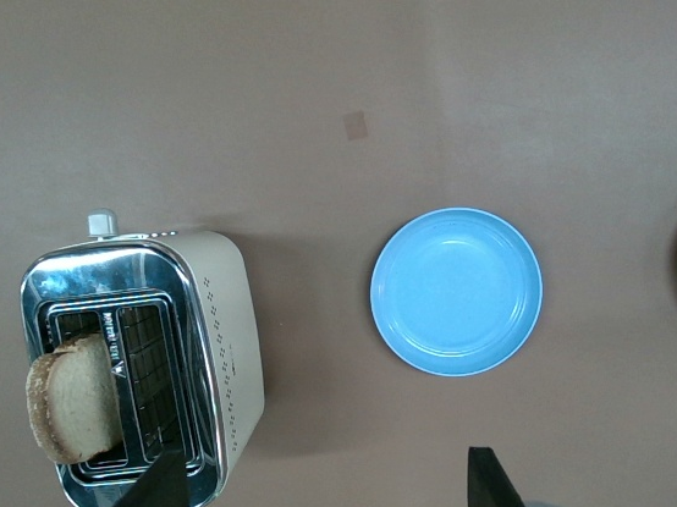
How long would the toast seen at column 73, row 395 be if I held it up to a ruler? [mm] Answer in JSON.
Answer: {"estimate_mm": 97}
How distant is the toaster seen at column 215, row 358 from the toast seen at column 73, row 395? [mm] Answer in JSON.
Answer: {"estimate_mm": 113}
